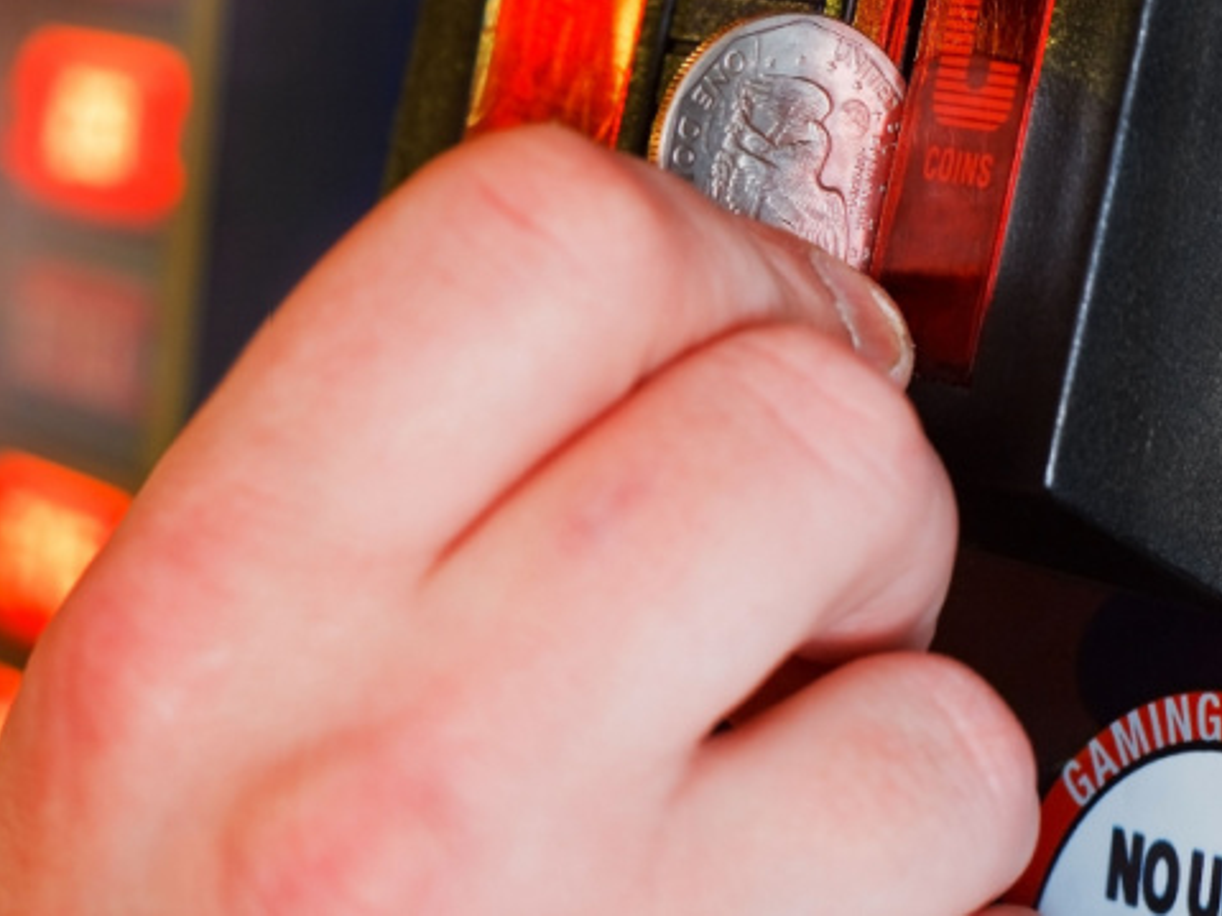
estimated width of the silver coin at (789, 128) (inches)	0.9
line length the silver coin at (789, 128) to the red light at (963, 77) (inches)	0.7
